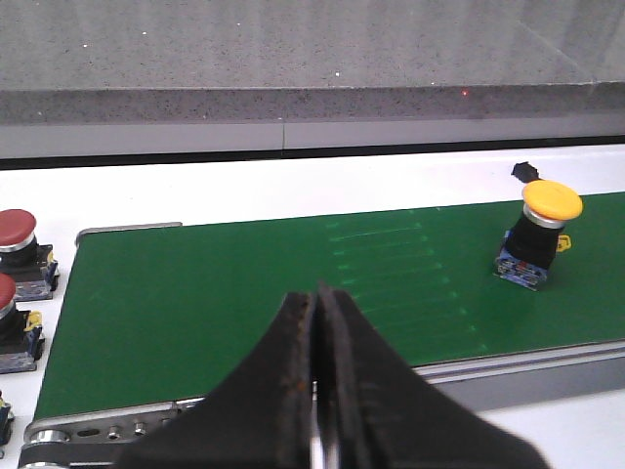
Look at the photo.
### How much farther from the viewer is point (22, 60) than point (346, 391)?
It's 0.452 metres farther away.

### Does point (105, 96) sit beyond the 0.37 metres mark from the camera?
yes

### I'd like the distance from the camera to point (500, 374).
Point (500, 374) sits about 0.318 metres away.

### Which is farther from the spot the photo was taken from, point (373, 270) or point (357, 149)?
Point (357, 149).

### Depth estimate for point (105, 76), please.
Approximately 0.508 metres.

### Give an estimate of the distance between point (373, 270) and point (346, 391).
roughly 0.292 metres

